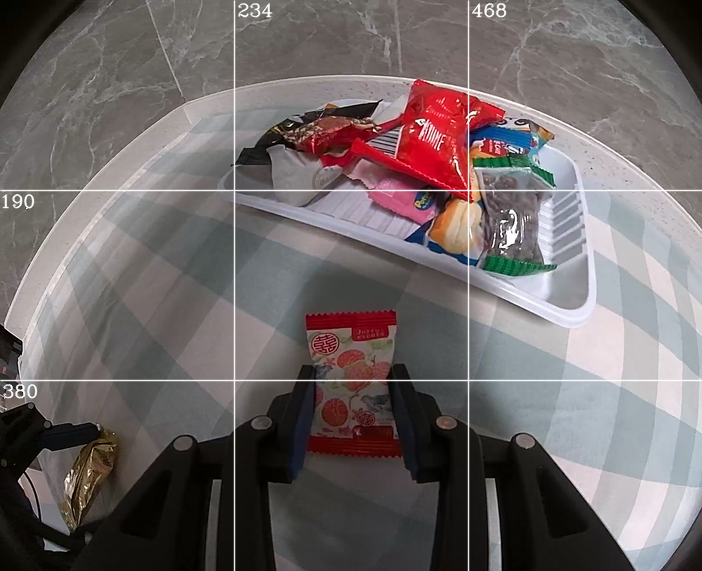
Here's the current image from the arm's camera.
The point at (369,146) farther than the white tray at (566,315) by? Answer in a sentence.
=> From the camera, the point at (369,146) is more distant than the white tray at (566,315) by 4.0 cm.
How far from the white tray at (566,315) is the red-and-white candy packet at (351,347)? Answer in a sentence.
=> The segment joining the red-and-white candy packet at (351,347) and the white tray at (566,315) has a length of 10.7 cm.
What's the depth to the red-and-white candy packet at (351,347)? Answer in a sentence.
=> The red-and-white candy packet at (351,347) sits 11.2 cm from the camera.
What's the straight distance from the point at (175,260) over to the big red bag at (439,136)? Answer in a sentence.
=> The Euclidean distance from the point at (175,260) to the big red bag at (439,136) measures 21.9 cm.
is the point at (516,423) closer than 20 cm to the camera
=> yes
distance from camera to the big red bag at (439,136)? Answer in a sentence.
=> In this image, the depth of the big red bag at (439,136) is roughly 12.3 cm.
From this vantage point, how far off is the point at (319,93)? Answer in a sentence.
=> From the viewpoint of this photo, the point at (319,93) is 26.3 cm away.
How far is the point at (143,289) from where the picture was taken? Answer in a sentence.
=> The depth of the point at (143,289) is 18.2 cm.
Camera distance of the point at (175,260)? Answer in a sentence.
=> Judging by eye, the point at (175,260) is 19.0 cm from the camera.
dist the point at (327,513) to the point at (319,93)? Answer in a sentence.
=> The distance from the point at (327,513) to the point at (319,93) is 40.0 cm.
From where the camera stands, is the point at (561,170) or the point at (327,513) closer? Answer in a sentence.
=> When the point at (561,170) and the point at (327,513) are compared by distance to the camera, the closer is the point at (327,513).
